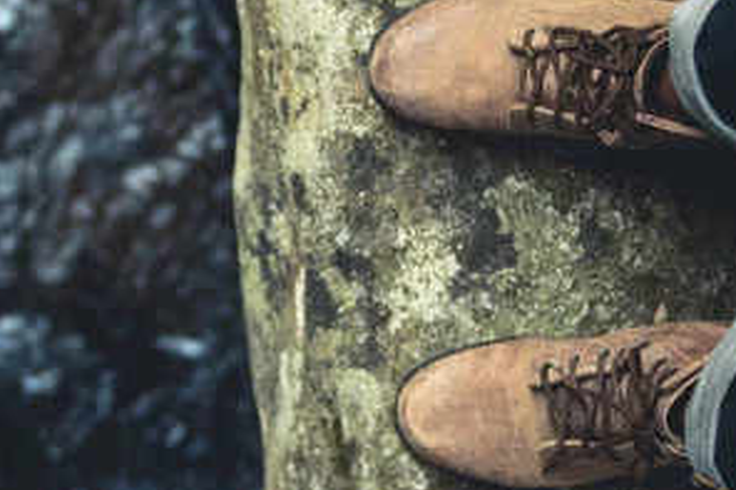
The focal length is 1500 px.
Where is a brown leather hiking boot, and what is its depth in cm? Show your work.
Position in the image: (533, 65)
Edges: (374, 50), (707, 135)
Size in pixels = √((707 - 374)² + (135 - 50)²) = 344 px
Actual size ≈ 25.5 cm
Distance from the camera = focal length · actual size / size in pixels = 1500 · 25.5 / 344 = 111.2 cm
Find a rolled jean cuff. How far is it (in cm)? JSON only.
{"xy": [719, 384], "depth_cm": 96.0}
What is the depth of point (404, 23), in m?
1.158
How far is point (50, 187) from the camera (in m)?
1.461
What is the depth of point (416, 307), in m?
1.189
